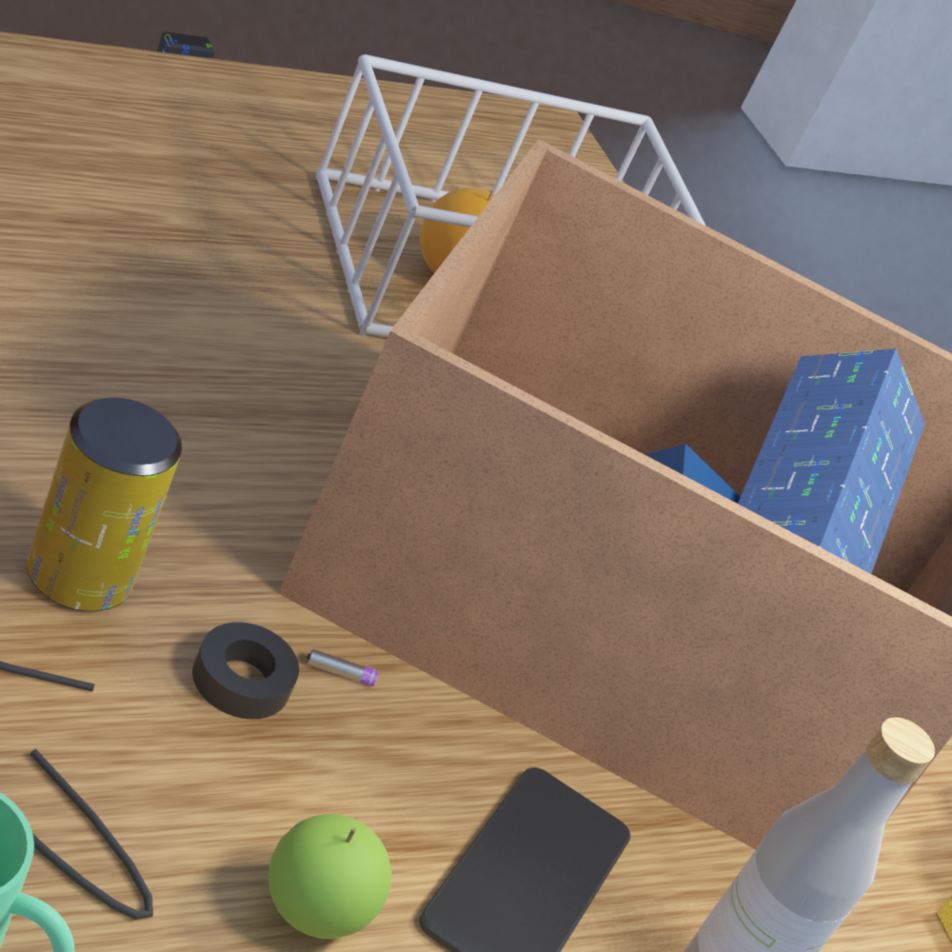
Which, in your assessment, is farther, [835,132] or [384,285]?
[835,132]

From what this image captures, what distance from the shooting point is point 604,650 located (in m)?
1.20

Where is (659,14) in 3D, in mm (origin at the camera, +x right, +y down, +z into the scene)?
(422, -1062, 4521)

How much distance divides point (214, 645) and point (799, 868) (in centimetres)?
37.2

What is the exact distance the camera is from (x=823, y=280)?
3846 mm

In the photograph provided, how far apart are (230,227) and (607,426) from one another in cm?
34.5

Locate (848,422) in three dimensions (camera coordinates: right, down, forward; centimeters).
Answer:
(23.7, -3.4, 124.6)

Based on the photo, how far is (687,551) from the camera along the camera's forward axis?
1145 millimetres

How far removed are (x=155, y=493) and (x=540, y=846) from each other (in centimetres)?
30.9

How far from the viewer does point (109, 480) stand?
111.7 cm

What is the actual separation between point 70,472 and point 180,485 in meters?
0.18

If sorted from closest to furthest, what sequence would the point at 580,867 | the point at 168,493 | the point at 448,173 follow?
the point at 580,867 < the point at 168,493 < the point at 448,173

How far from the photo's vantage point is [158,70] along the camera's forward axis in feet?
5.55

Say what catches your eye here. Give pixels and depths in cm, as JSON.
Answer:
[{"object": "bottle", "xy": [818, 854], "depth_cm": 103.5}, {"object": "box", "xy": [839, 453], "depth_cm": 122.7}]

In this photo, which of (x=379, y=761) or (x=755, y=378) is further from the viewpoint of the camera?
(x=755, y=378)

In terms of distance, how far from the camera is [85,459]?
111.6cm

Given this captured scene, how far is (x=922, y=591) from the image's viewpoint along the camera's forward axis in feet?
4.61

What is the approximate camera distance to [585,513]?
3.787 feet
